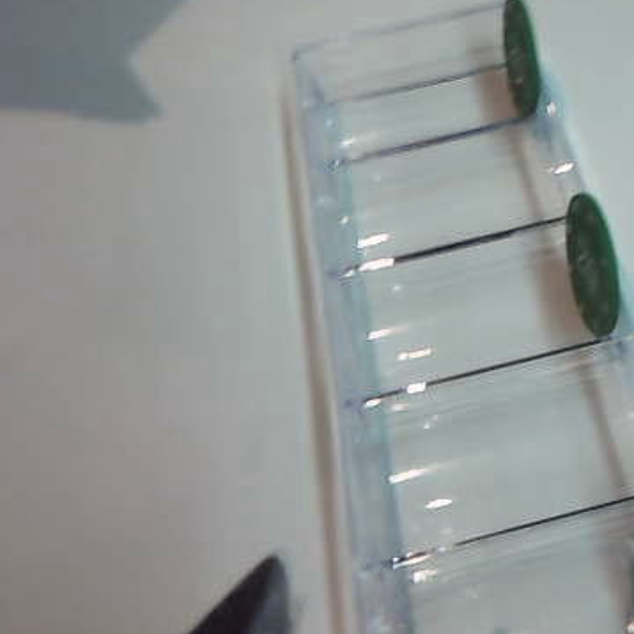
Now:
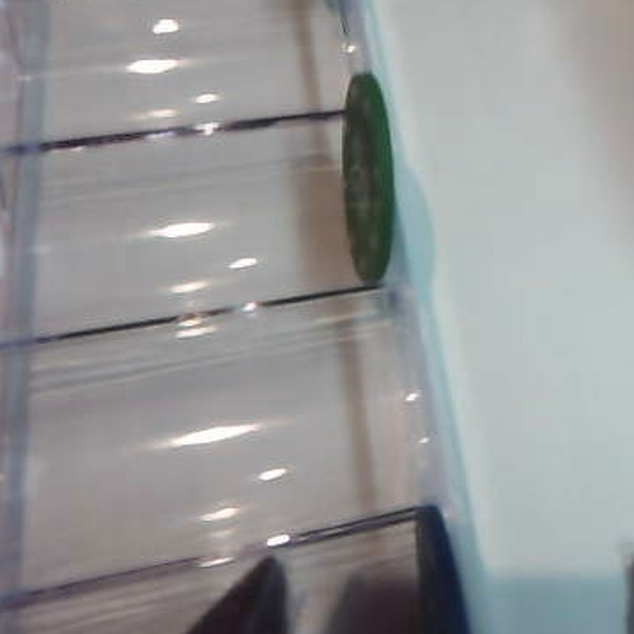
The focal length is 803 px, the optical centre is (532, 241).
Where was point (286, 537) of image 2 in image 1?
[568, 515]
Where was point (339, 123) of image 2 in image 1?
[560, 226]
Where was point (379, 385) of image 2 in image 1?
[616, 408]
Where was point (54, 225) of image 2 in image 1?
[381, 316]
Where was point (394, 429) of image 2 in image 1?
[629, 438]
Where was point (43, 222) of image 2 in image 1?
[374, 315]
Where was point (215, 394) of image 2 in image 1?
[504, 421]
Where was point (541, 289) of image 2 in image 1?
out of view
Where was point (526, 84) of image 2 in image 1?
out of view
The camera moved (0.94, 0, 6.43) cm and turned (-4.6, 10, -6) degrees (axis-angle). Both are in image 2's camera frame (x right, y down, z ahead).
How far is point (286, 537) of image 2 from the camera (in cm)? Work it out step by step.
Match in image 1: (568, 515)
Lens distortion: small
With the camera's turn undone = (568, 515) rotated by (4.6, -10, 6) degrees = (403, 442)
Parallax in x = 403 − 286 = 117 px
Pixels from centre = 403 − 532 = -129 px
Depth = (focal length × move right − pixels from centre × move ahead) / parallax = (803 × 0.94 − (-129) × 6.43) / 117 = (754.82 − (-829.47)) / 117 = 1584.29 / 117 = 13.5 cm
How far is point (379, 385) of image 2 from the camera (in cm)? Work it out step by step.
Match in image 1: (616, 408)
Lens distortion: small
With the camera's turn undone = (616, 408) rotated by (4.6, -10, 6) degrees = (461, 342)
Parallax in x = 461 − 379 = 82 px
Pixels from centre = 461 − 532 = -71 px
Depth = (focal length × move right − pixels from centre × move ahead) / parallax = (803 × 0.94 − (-71) × 6.43) / 82 = (754.82 − (-456.53)) / 82 = 1211.35 / 82 = 14.8 cm
